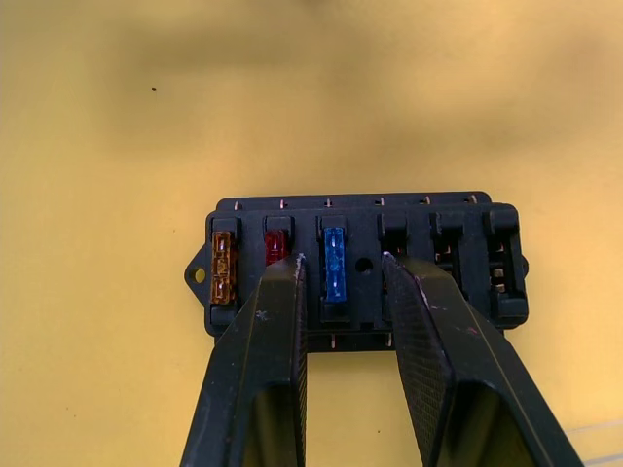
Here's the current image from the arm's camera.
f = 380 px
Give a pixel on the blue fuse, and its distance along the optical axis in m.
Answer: column 333, row 264, 0.103 meters
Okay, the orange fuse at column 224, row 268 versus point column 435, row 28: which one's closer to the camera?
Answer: orange fuse at column 224, row 268
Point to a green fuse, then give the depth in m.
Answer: Not visible.
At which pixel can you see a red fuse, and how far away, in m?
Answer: column 275, row 246, 0.106 meters
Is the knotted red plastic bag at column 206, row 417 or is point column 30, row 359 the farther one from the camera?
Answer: Can't see any knotted red plastic bag.
